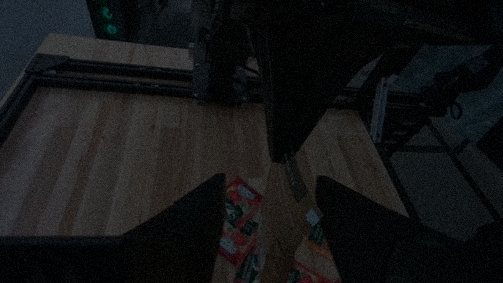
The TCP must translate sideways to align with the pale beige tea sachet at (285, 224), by 3 millimetres to the right.
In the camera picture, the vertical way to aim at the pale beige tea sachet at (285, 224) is down.
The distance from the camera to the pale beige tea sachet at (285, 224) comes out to 107 millimetres.
